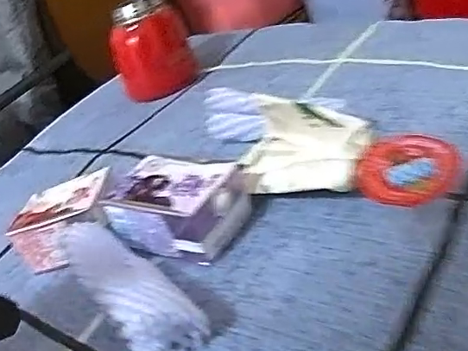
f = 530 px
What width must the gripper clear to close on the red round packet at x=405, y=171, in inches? about 1.9 inches
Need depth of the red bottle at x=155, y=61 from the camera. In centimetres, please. about 49.6 centimetres
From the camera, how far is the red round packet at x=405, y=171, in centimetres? about 23.8 centimetres
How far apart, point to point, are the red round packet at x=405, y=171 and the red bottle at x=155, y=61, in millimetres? about 360 millimetres
